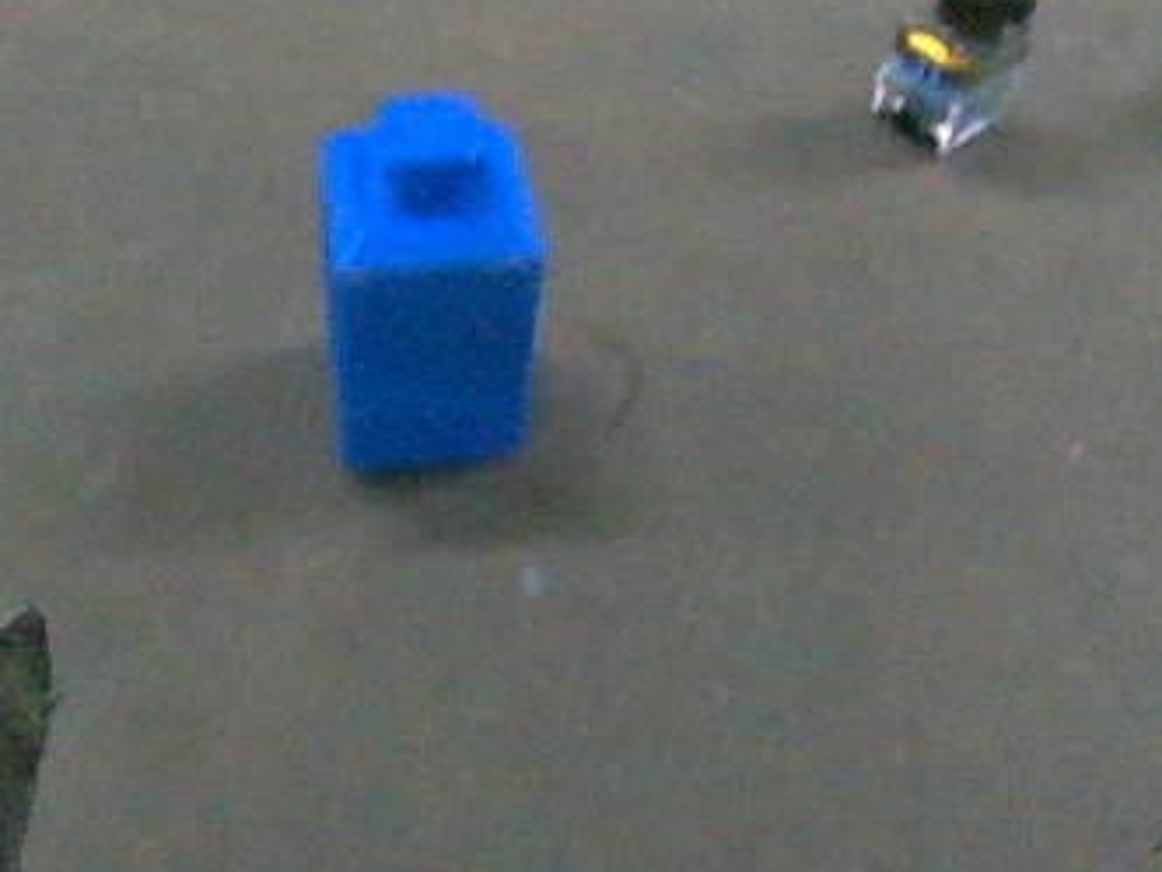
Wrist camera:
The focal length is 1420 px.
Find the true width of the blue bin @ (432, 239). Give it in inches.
1.8 in.
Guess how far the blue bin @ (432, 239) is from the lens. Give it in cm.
30.7 cm.
